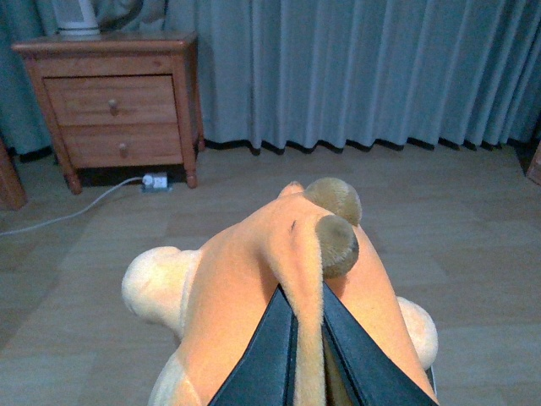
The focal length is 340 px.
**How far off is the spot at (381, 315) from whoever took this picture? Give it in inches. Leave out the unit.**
4.3

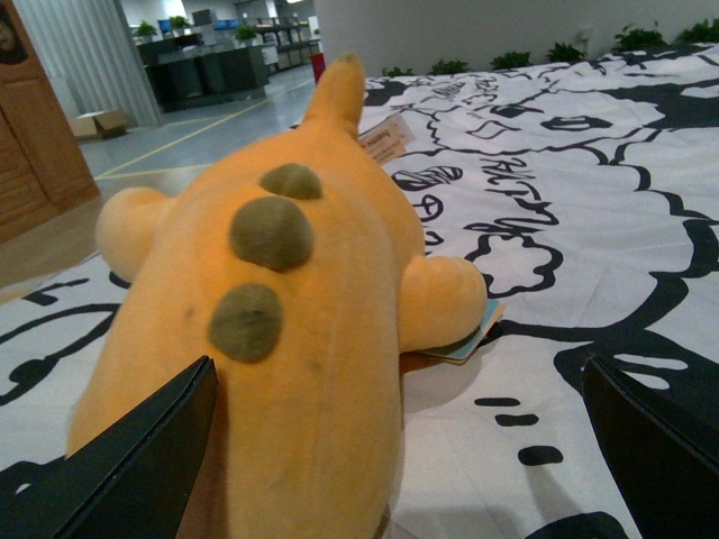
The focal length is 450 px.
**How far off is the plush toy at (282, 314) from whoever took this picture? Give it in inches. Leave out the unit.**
4.5

